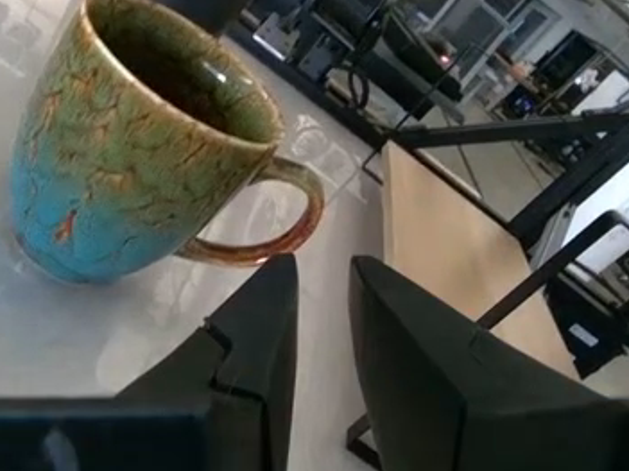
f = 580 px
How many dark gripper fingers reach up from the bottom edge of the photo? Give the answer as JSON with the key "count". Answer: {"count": 2}
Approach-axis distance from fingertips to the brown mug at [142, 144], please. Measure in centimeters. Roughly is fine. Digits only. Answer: 11
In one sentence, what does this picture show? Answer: A glazed mug in green, blue and brown stands on a shiny pale surface near a dark gripper, with a cluttered room in the background.
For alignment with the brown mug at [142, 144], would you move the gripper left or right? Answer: left
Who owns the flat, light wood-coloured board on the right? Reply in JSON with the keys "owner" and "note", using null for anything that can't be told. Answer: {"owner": null, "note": "The photo doesn't show who owns the board."}
